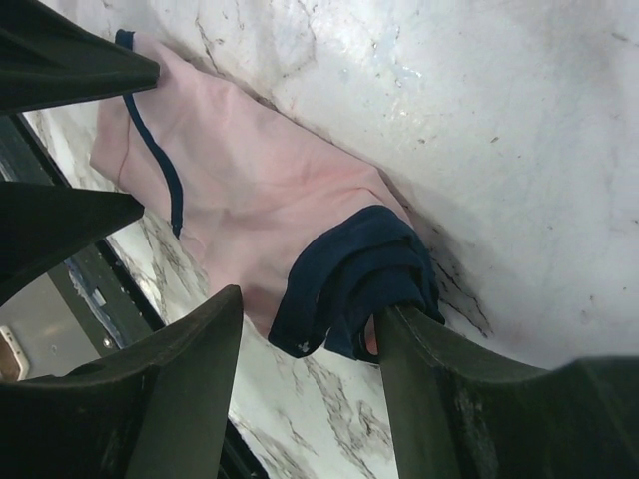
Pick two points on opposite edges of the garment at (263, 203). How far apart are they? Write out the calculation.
Real span ≈ 7.9 cm
Endpoints: (211, 292), (307, 130)
Apparent span = √((307 − 211)² + (292 − 130)²) = 188 px
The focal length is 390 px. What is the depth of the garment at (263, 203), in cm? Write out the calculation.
Depth = focal length × real span ÷ apparent span = 390 × 7.9 ÷ 188 = 16.4 cm
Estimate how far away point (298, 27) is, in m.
0.15
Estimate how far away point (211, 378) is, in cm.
10.7
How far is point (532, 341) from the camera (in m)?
0.14
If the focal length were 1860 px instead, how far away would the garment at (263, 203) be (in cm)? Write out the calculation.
Depth = focal length × real span ÷ apparent span = 1860 × 7.9 ÷ 188 = 78.2 cm
